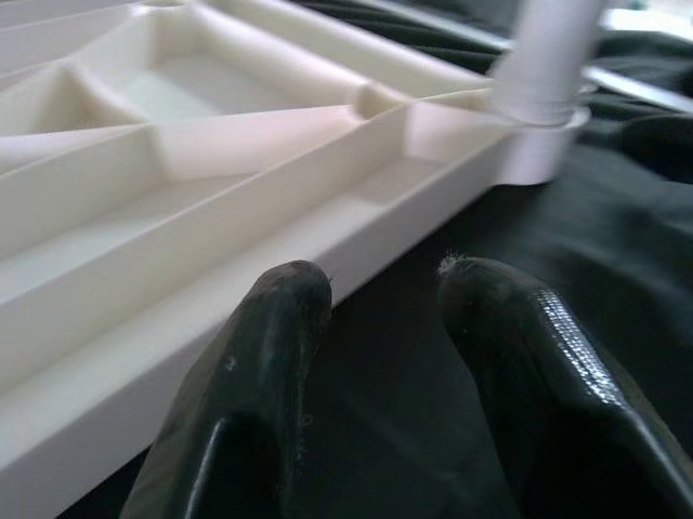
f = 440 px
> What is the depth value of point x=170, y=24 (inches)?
11.8 in
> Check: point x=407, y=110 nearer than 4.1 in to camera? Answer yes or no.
no
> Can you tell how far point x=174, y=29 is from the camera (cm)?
30.0 cm
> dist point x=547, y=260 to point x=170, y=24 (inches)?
11.3 in
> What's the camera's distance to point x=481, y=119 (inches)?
8.7 in
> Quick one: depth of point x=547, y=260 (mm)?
213 mm
